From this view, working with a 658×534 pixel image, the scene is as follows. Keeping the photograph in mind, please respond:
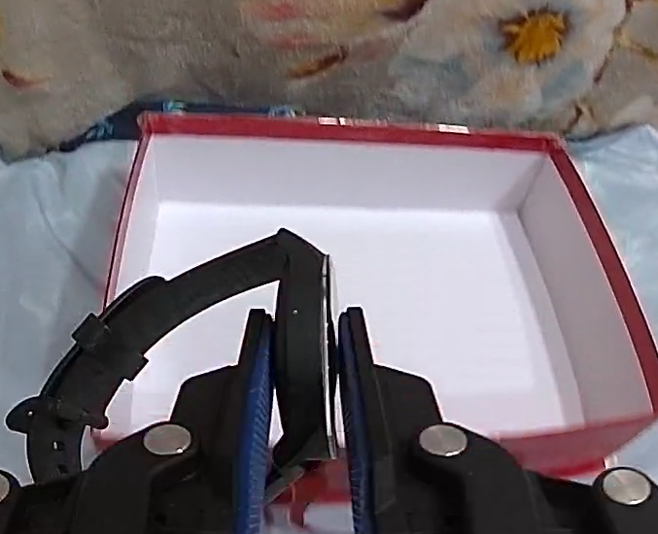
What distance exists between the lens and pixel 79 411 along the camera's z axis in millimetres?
131

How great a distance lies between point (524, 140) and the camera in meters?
0.452

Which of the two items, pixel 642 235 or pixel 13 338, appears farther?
pixel 642 235

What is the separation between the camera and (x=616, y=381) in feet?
1.216

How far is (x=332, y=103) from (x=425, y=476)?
0.487 m

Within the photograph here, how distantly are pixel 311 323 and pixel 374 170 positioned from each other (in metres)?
0.358

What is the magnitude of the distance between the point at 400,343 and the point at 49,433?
1.022ft

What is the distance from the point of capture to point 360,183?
47.0 centimetres

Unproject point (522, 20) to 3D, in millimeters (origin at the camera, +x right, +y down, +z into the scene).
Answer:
(170, -207, 466)

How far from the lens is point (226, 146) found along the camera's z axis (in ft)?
1.415

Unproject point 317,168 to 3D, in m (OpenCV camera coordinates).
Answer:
(-0.009, -0.075, 0.454)

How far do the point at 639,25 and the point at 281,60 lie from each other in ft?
1.125

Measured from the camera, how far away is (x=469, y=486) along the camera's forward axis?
0.074 meters

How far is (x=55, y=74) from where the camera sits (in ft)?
1.489

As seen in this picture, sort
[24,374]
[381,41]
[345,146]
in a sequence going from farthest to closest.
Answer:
[381,41]
[345,146]
[24,374]

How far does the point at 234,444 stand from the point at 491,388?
35.0cm

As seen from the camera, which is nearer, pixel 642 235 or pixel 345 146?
pixel 345 146

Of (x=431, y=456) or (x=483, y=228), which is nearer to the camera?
(x=431, y=456)

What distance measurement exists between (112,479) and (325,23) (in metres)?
0.440

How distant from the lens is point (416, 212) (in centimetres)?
50.1

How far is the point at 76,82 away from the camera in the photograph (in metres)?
0.465

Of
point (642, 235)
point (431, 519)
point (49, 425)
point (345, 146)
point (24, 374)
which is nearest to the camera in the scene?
point (431, 519)

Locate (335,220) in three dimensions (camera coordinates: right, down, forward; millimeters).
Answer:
(6, -37, 486)
